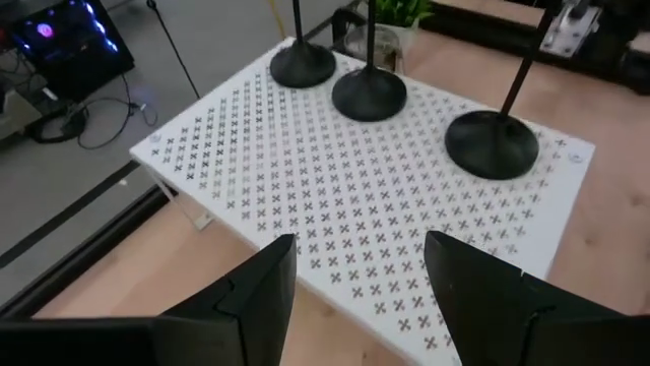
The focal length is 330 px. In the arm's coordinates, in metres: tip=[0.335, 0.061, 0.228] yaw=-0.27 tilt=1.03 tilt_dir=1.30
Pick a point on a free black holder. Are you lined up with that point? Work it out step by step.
Free black holder: at (303, 64)
Going straight down, the gripper lands at: (348, 330)
Offset right in the image ≈ -0.035 m
Offset up in the image ≈ 0.240 m
Image right, in the arm's axes = (cos(yaw), sin(yaw)) = (cos(-0.27), sin(-0.27)) = (0.964, -0.267)
Image up, in the arm's axes = (-sin(yaw), cos(yaw)) = (0.267, 0.964)
Move = offset right · image right + offset up · image up = -0.035 · (0.964, -0.267) + 0.240 · (0.267, 0.964) = (0.030, 0.241) m
New position = tip + move = (0.335, 0.061) + (0.030, 0.241) = (0.365, 0.302) m
Length of the move = √(0.030² + 0.241²) = 0.243 m
Lined up (within 0.02 m)? 0.243 ≥ 0.02, so no
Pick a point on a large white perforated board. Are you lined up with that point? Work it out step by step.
Large white perforated board: at (289, 169)
Going straight down, the gripper lands at: (348, 330)
Offset right in the image ≈ -0.042 m
Offset up in the image ≈ 0.121 m
Image right, in the arm's axes = (cos(yaw), sin(yaw)) = (cos(-0.27), sin(-0.27)) = (0.964, -0.267)
Image up, in the arm's axes = (-sin(yaw), cos(yaw)) = (0.267, 0.964)
Move = offset right · image right + offset up · image up = -0.042 · (0.964, -0.267) + 0.121 · (0.267, 0.964) = (-0.008, 0.128) m
New position = tip + move = (0.335, 0.061) + (-0.008, 0.128) = (0.327, 0.189) m
Length of the move = √((-0.008)² + 0.128²) = 0.128 m
Lined up (within 0.02 m)? 0.128 ≥ 0.02, so no
